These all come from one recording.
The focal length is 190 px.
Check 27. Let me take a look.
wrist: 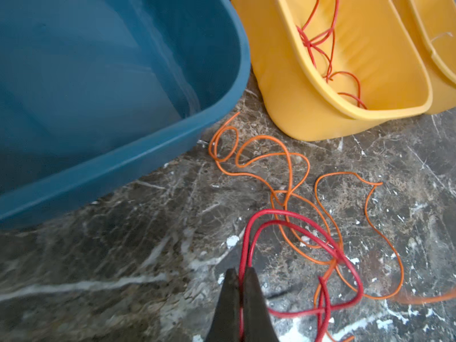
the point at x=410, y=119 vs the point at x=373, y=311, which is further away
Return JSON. {"answer": "point at x=410, y=119"}
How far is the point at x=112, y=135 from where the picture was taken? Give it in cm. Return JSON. {"answer_cm": 12.7}
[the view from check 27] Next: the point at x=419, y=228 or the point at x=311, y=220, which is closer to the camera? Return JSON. {"answer": "point at x=311, y=220"}
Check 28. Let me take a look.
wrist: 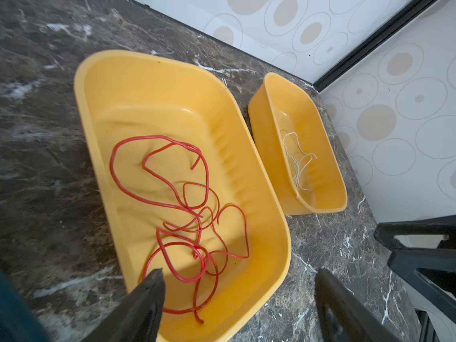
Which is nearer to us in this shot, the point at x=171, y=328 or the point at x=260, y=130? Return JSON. {"answer": "point at x=171, y=328"}
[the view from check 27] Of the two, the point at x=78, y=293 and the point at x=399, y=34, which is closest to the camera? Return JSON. {"answer": "point at x=78, y=293"}
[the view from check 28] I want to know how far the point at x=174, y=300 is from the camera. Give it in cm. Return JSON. {"answer_cm": 18.5}
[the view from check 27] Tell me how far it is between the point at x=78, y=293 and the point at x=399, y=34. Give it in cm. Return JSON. {"answer_cm": 32.5}
